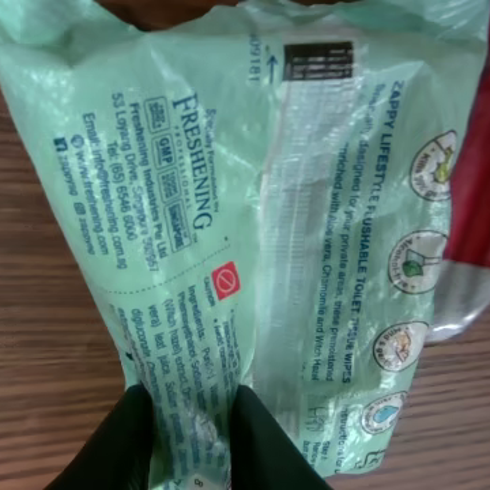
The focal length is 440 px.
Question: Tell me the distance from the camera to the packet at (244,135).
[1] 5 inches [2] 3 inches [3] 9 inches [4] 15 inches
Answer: [2]

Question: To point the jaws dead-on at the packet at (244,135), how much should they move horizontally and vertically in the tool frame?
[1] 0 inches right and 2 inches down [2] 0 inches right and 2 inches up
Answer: [2]

